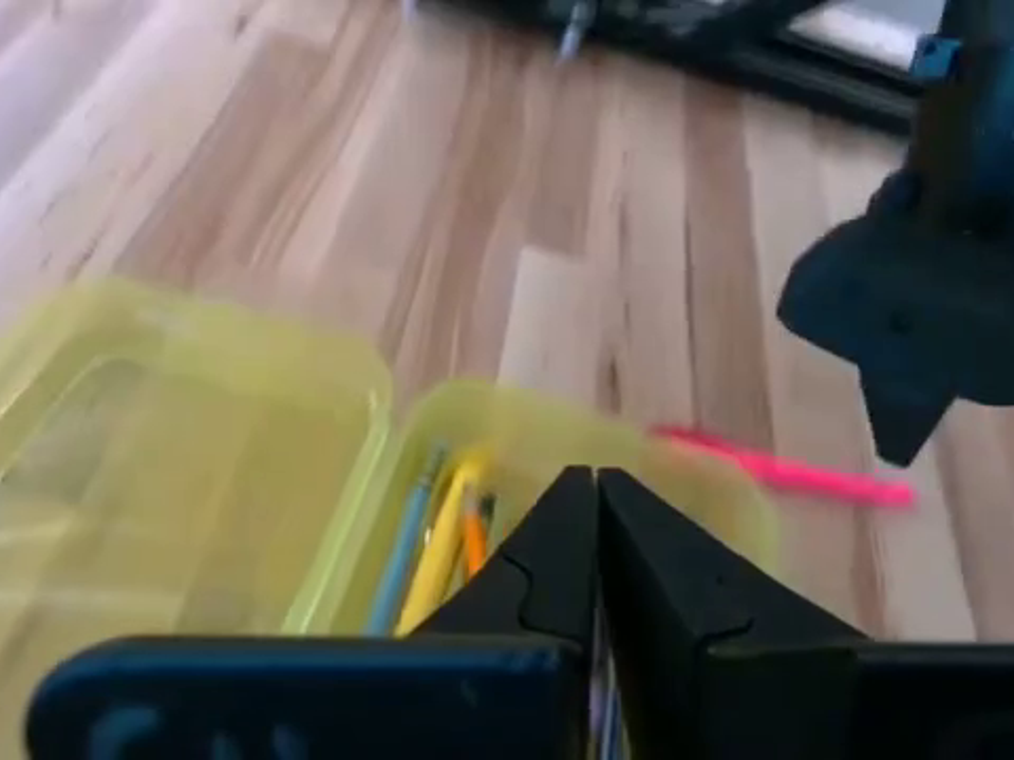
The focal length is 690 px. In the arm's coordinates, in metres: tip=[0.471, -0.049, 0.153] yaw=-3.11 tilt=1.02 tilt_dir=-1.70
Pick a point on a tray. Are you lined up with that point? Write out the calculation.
Tray: at (698, 495)
Going straight down, the gripper lands at: (462, 708)
Offset right in the image: about 0.095 m
Offset up in the image: about 0.088 m
Image right, in the arm's axes = (cos(yaw), sin(yaw)) = (cos(-3.11), sin(-3.11)) = (-1.000, -0.032)
Image up, in the arm's axes = (-sin(yaw), cos(yaw)) = (0.032, -1.000)
Move = offset right * image right + offset up * image up = 0.095 * (-1.000, -0.032) + 0.088 * (0.032, -1.000) = (-0.092, -0.091) m
Target = tip + move = (0.471, -0.049) + (-0.092, -0.091) = (0.379, -0.140) m
Distance to move = sqrt((-0.092)^2 + (-0.091)^2) = 0.129 m
Lined up (within 0.02 m)? 0.129 >= 0.02, so no
